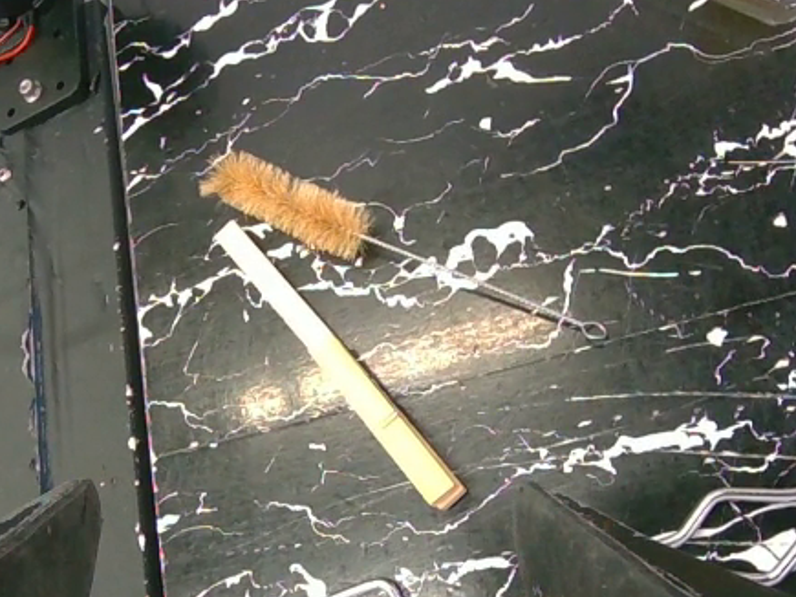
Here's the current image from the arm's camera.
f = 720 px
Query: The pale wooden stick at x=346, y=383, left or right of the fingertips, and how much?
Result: right 17 millimeters
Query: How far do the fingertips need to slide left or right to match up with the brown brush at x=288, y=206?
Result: left 9 millimeters
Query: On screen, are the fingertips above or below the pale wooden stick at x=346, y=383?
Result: below
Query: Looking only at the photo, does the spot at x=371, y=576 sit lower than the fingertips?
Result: yes
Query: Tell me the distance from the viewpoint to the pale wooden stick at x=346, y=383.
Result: 308 millimeters
